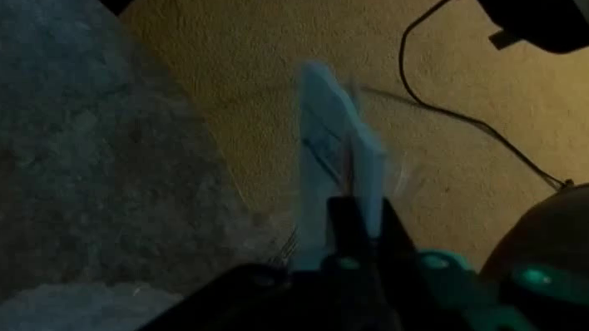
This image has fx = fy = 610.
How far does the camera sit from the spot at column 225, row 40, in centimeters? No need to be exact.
approximately 114 cm
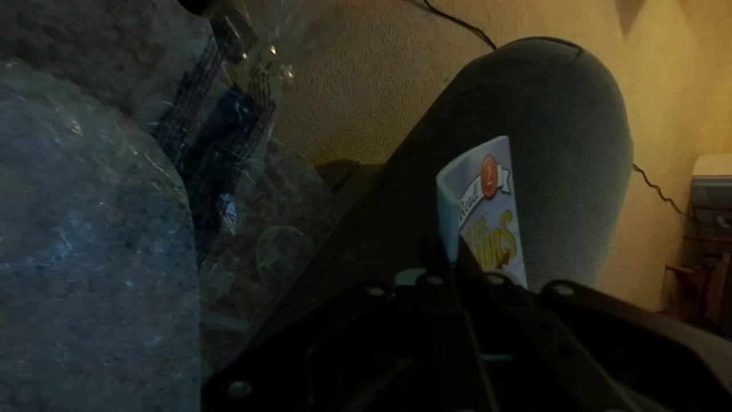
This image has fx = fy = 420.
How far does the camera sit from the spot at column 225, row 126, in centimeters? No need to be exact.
approximately 28 cm
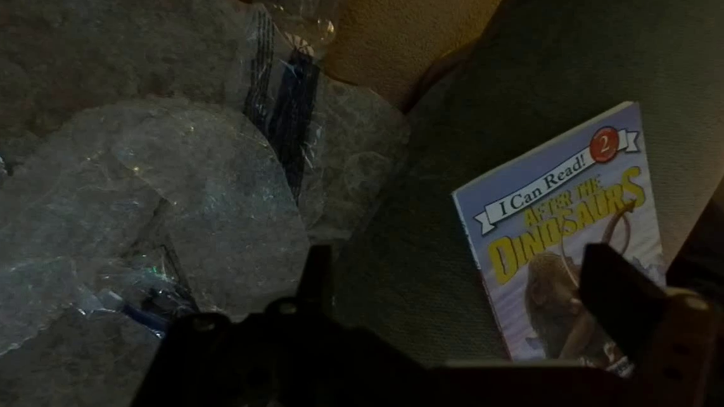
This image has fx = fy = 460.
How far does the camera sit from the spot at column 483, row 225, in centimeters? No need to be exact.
approximately 31 cm
